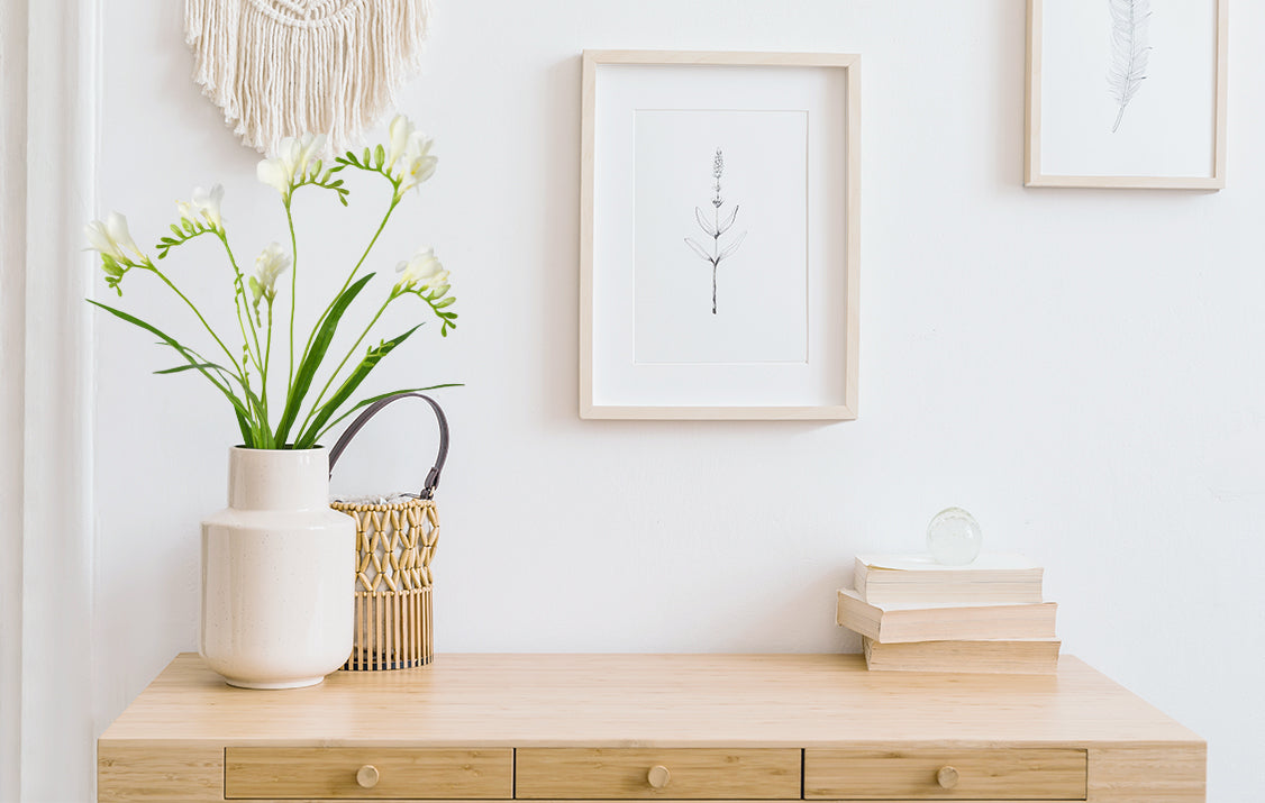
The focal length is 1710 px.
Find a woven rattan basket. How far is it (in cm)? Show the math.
Pixel: (392, 560)
Opposite edges: (390, 666), (400, 393)
Span in the image = sqrt((400 - 390)**2 + (666 - 393)**2) = 273 px
Physical span ~ 27.9 cm
Distance from the camera = focal length * physical span / span in the image = 1710 * 27.9 / 273 = 174.8 cm
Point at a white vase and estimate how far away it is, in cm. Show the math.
Pixel: (279, 573)
Opposite edges: (273, 686), (281, 449)
Span in the image = sqrt((281 - 273)**2 + (686 - 449)**2) = 237 px
Physical span ~ 22.8 cm
Distance from the camera = focal length * physical span / span in the image = 1710 * 22.8 / 237 = 164.5 cm
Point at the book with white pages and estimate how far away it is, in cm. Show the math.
Pixel: (945, 619)
Opposite edges: (836, 616), (1052, 623)
Span in the image = sqrt((1052 - 836)**2 + (623 - 616)**2) = 216 px
Physical span ~ 22.0 cm
Distance from the camera = focal length * physical span / span in the image = 1710 * 22.0 / 216 = 174.2 cm
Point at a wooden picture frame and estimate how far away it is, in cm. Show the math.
Pixel: (782, 268)
Opposite edges: (716, 418), (721, 53)
Span in the image = sqrt((721 - 716)**2 + (418 - 53)**2) = 365 px
Physical span ~ 39.3 cm
Distance from the camera = focal length * physical span / span in the image = 1710 * 39.3 / 365 = 184.1 cm
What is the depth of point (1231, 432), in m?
1.888
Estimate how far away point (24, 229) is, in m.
1.811
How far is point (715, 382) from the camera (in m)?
1.854
